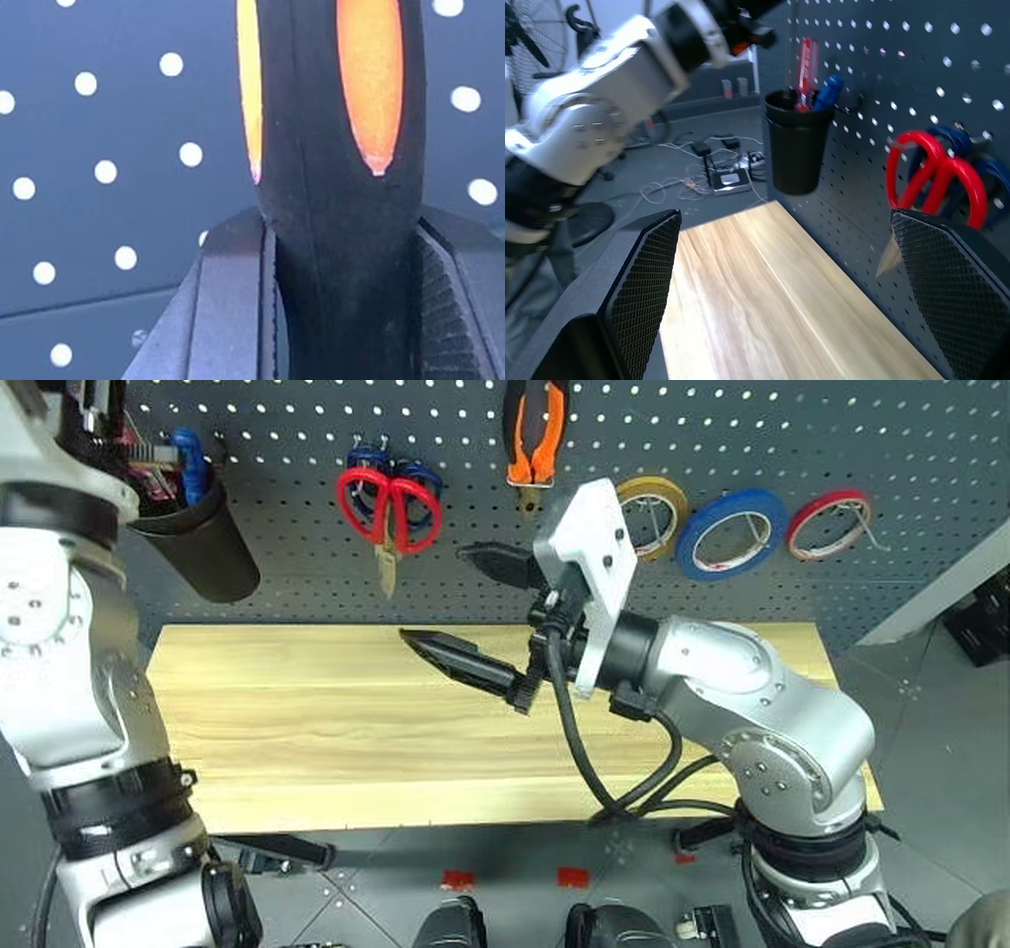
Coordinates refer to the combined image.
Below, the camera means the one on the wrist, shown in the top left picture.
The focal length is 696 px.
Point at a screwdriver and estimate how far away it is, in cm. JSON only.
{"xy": [334, 162], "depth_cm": 8.1}
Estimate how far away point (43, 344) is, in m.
0.187
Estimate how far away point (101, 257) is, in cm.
18.6
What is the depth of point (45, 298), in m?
0.188
